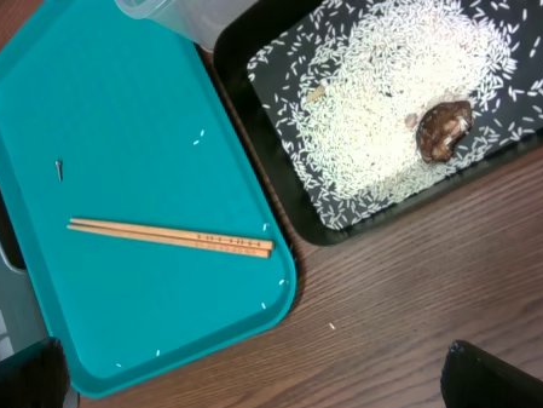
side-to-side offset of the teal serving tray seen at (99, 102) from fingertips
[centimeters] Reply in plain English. 16.5 cm to the left, roughly.
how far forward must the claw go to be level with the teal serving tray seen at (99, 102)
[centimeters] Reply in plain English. That'd be 35.5 cm.
